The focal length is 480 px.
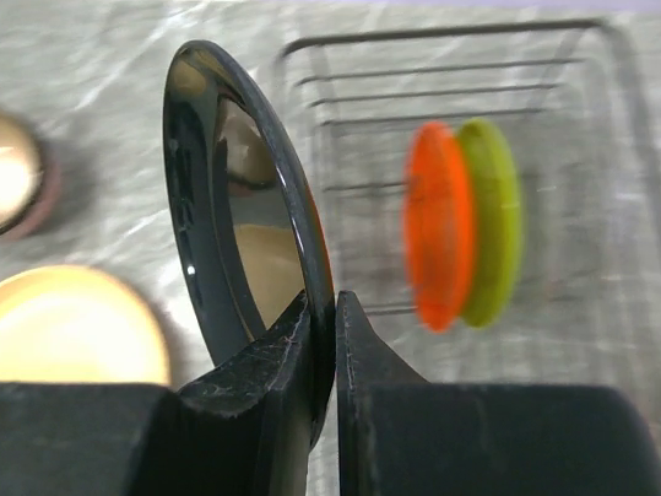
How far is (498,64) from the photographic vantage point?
456 millimetres

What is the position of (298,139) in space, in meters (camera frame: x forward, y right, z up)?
(0.454, -0.030, 0.102)

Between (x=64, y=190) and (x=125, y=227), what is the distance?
0.239 feet

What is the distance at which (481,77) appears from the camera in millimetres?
457

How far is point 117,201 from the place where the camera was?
1.479ft

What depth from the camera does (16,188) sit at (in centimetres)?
43.0

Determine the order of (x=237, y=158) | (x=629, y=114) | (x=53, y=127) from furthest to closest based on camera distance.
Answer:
(x=53, y=127), (x=629, y=114), (x=237, y=158)

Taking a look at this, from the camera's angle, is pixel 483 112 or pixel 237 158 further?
pixel 483 112

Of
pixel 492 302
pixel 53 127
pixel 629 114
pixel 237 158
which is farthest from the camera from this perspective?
pixel 53 127

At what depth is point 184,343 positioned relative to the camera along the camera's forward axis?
1.376 feet

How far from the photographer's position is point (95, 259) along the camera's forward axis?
1.443ft

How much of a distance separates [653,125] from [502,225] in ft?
0.906

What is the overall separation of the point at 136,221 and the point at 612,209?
0.432 m

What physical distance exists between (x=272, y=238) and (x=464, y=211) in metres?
0.141

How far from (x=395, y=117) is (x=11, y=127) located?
0.327 meters

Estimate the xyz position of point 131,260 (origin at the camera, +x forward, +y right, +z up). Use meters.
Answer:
(0.438, -0.178, -0.011)

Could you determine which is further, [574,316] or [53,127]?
[53,127]

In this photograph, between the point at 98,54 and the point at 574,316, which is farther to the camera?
the point at 98,54

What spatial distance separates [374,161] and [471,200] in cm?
16.8

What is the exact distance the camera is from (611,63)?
453mm

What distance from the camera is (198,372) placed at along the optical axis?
413mm

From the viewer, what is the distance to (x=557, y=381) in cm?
39.5

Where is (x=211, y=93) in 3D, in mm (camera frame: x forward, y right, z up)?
(177, -44, 56)
